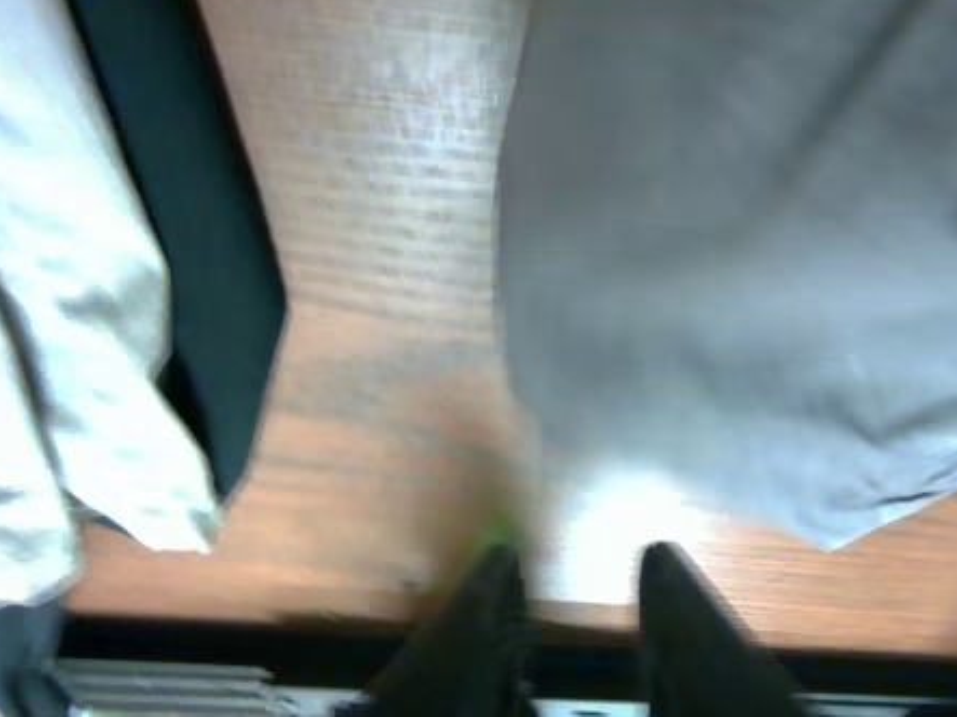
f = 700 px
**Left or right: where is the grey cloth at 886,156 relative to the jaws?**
Hmm, right.

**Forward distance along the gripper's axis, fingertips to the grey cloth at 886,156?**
Close to 11.3 cm.

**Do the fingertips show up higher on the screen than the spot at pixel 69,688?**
Yes.

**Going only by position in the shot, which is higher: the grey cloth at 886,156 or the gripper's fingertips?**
In the shot, the grey cloth at 886,156 appears higher than the gripper's fingertips.

